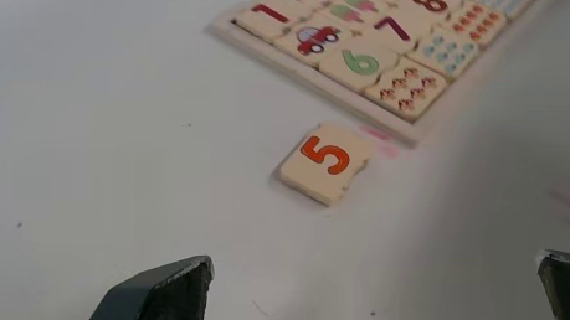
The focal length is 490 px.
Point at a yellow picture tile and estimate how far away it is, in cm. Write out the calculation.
Position in the image: (321, 169)
Edge pixels: (301, 144), (351, 179)
Apparent size = sqrt((351 - 301)^2 + (179 - 144)^2) = 61 px
True size ≈ 2.7 cm
Distance from the camera = focal length * true size / apparent size = 490 * 2.7 / 61 = 21.7 cm
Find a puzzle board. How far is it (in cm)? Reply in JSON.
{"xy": [398, 21], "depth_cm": 26.3}
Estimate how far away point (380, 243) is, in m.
0.19
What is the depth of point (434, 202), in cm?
20.1
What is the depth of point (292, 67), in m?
0.24
